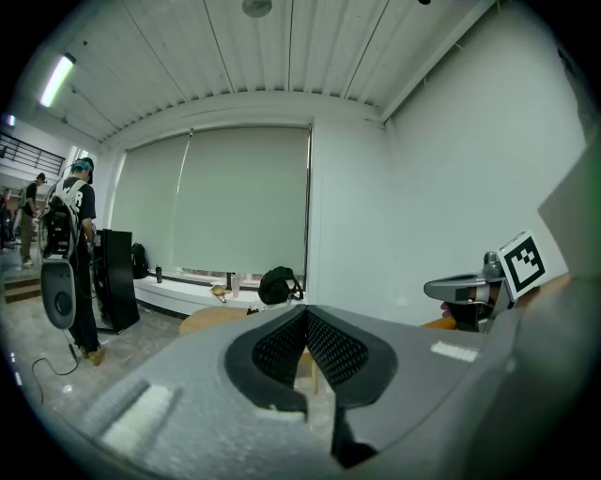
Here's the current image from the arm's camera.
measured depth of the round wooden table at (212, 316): 872 mm
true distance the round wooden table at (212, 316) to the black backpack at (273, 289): 595 mm
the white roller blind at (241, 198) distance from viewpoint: 1537 mm
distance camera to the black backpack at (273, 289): 1313 mm
